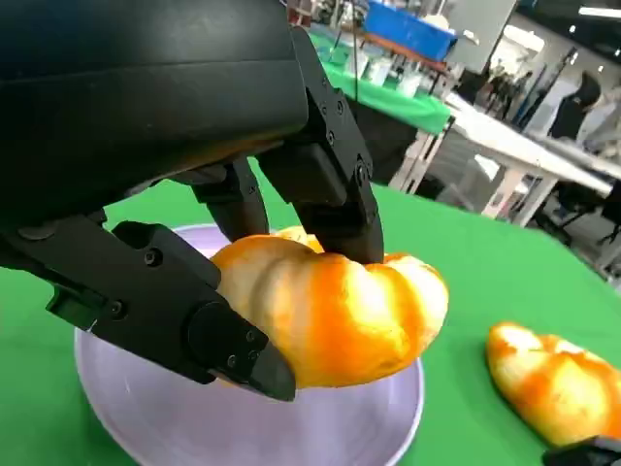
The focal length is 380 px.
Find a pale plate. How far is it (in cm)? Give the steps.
Position in the image: (127, 409)
Edges: (87, 396), (417, 424)
Span in pixels = √((417 - 87)² + (424 - 396)²) = 331 px
Physical span ≈ 15.9 cm
Depth = focal length × physical span / span in pixels = 380 × 15.9 / 331 = 18.3 cm
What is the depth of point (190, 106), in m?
0.064
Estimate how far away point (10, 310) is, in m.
0.203
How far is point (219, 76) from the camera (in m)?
0.069
